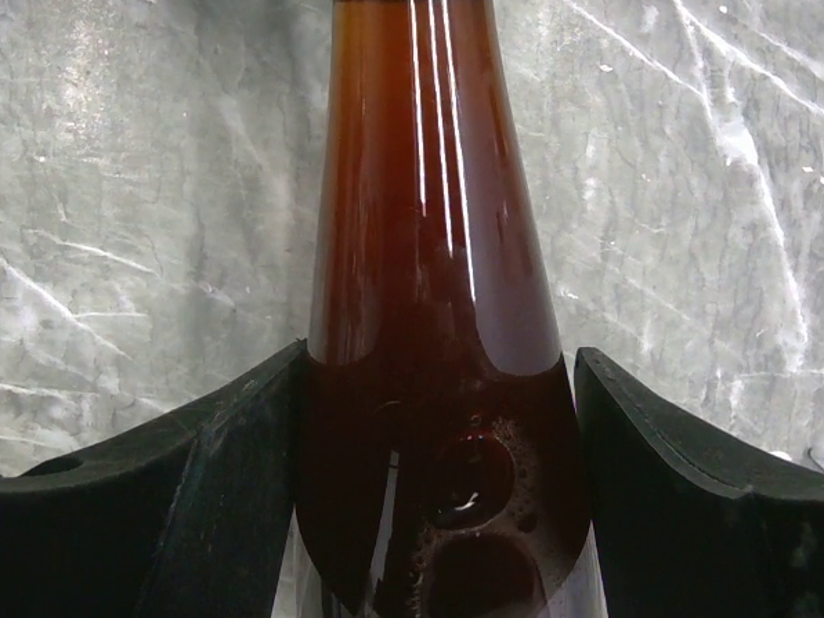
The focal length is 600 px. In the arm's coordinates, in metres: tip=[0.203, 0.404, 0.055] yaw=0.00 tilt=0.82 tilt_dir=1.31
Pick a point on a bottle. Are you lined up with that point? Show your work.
Bottle: at (443, 515)
Spot straight below the gripper: (445, 358)
Gap right in the picture ≈ -0.011 m
Gap up in the picture ≈ -0.018 m
Picture right, in the arm's axes = (cos(yaw), sin(yaw)) = (cos(0.00), sin(0.00)) = (1.000, 0.000)
Picture up, in the arm's axes = (-sin(yaw), cos(yaw)) = (0.000, 1.000)
Move = gap right * picture right + gap up * picture up = -0.011 * (1.000, 0.000) + (-0.018) * (0.000, 1.000) = (-0.011, -0.018) m
Goal = tip + move = (0.203, 0.404) + (-0.011, -0.018) = (0.192, 0.386) m
Distance to move = sqrt((-0.011)^2 + (-0.018)^2) = 0.021 m
Lined up (within 0.02 m)? 0.021 >= 0.02, so no
